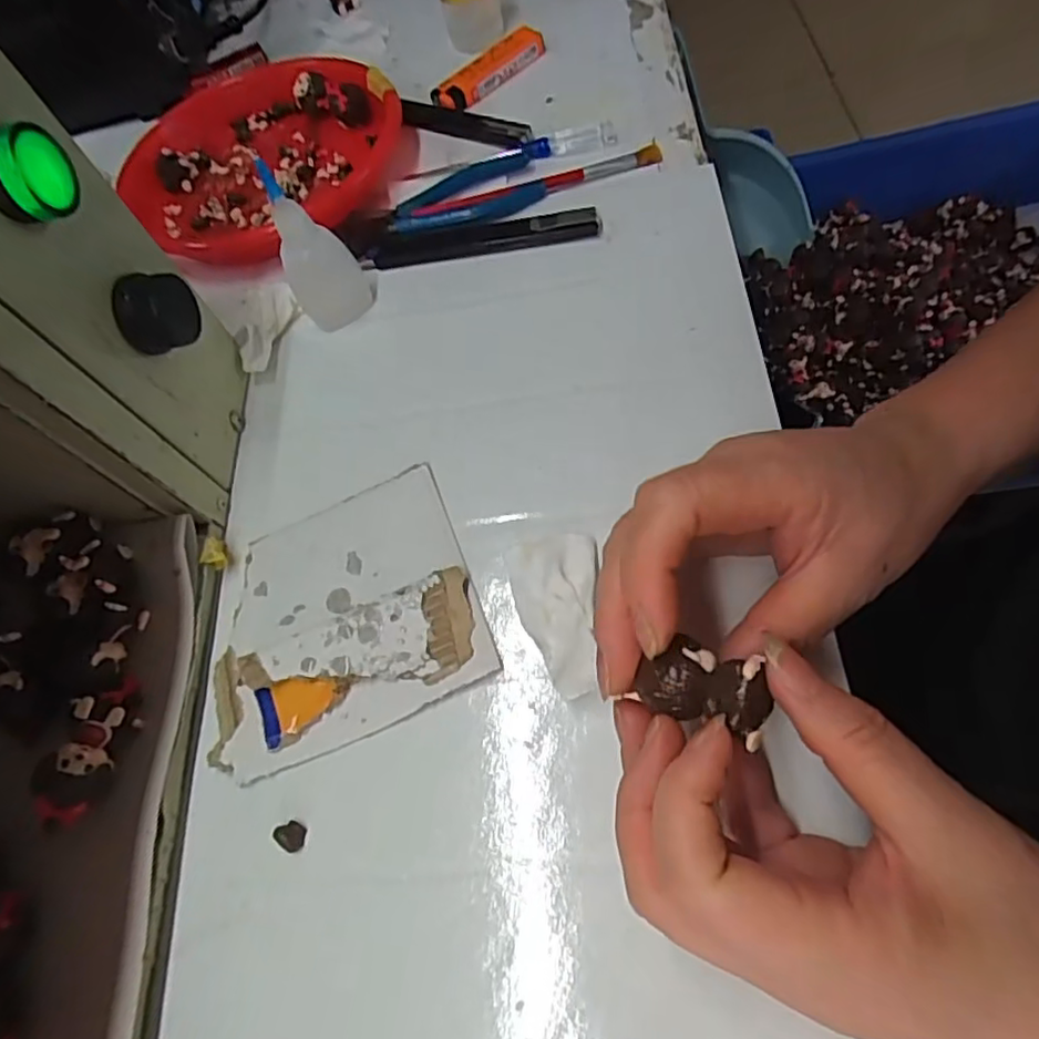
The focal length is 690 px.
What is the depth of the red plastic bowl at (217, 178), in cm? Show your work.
Edges: (144, 230), (390, 83)
True size ≈ 17.7 cm
Size in pixels = √((390 - 144)² + (230 - 83)²) = 287 px
Depth = focal length × true size / size in pixels = 690 × 17.7 / 287 = 42.6 cm
